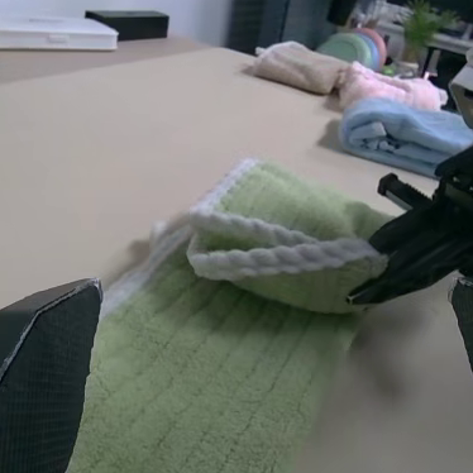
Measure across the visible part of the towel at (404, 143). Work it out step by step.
Actual size ≈ 6.2 cm
Endpoints: (398, 168), (414, 109)
Size in the image = √((414 - 398)² + (168 - 109)²) = 61 px
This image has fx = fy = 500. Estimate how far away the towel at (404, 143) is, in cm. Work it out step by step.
Depth = focal length × actual size / size in the image = 500 × 6.2 / 61 = 50.8 cm
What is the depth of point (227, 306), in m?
0.237
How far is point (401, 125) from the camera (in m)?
0.501
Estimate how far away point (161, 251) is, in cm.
25.6
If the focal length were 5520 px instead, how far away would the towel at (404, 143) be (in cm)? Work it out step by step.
Depth = focal length × actual size / size in the image = 5520 × 6.2 / 61 = 561.0 cm
